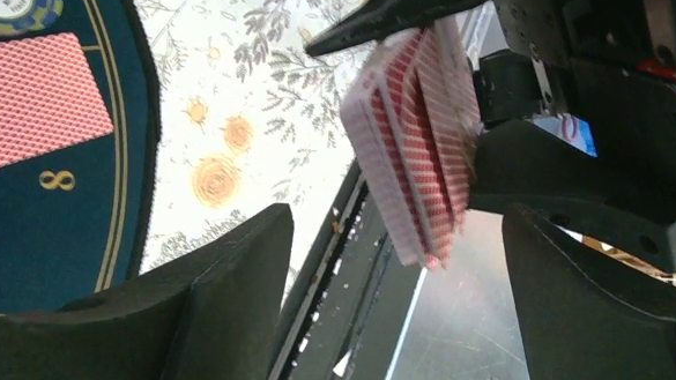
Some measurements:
Prompt: Which side would I find the card @ (7, 96) on relative to my fingers, left or right? Reply in plain English.
Response: Left, that's it.

Prompt: Camera view: the floral cloth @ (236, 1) left or right of the gripper? Reply in plain English.
Response: Confirmed: left.

Prompt: What's the approach-axis offset to the floral cloth from the fingertips? Reply in plain English.
Response: 26.4 centimeters more.

Prompt: Report the distance the card @ (7, 96) lies ahead of the fingertips along the gripper's heading. Reply in plain English.
Response: The card @ (7, 96) is 11.1 centimeters ahead.

